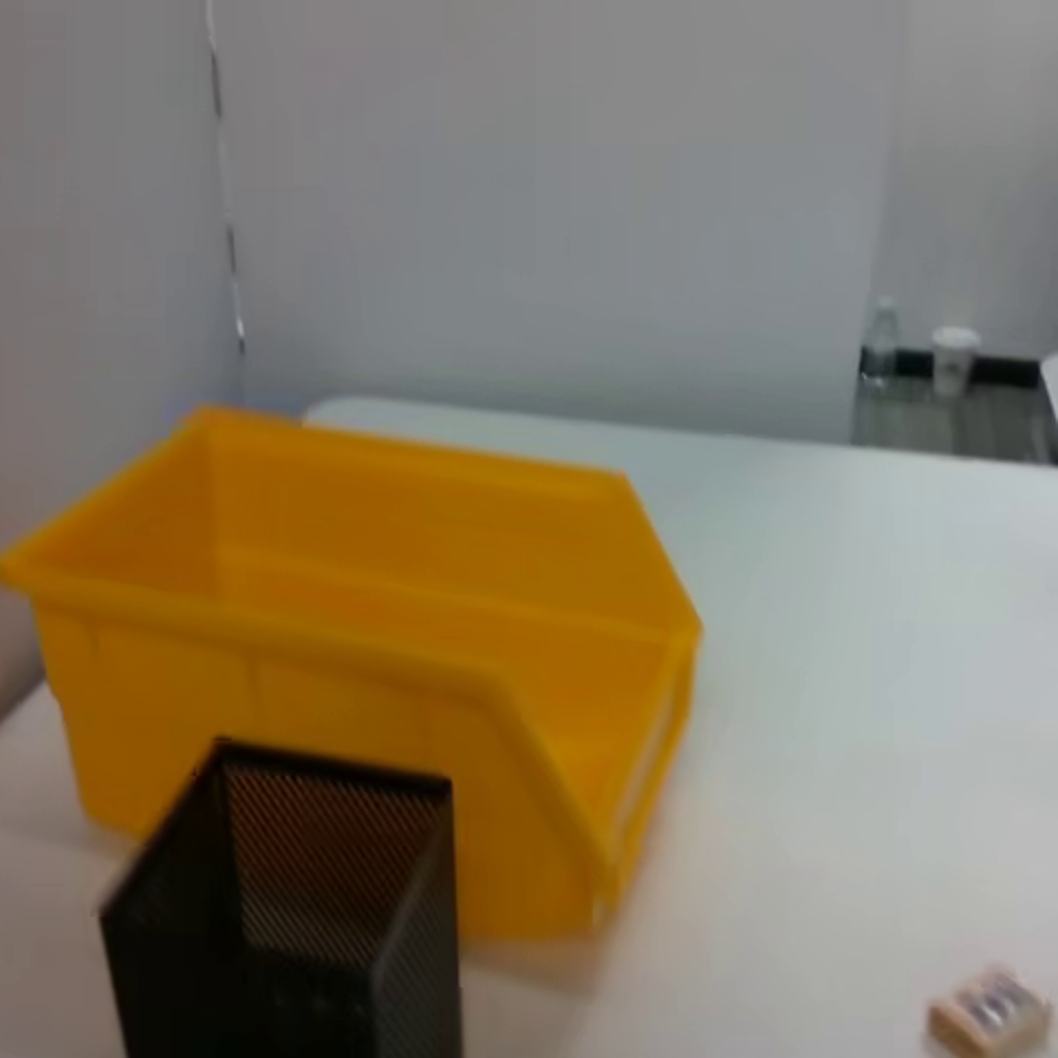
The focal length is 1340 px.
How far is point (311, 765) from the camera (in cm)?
37.7
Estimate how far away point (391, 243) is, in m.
0.853
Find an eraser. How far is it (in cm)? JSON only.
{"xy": [995, 1012], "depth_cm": 41.4}
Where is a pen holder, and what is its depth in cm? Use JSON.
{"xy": [292, 913], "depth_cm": 40.5}
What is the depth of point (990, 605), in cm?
64.2
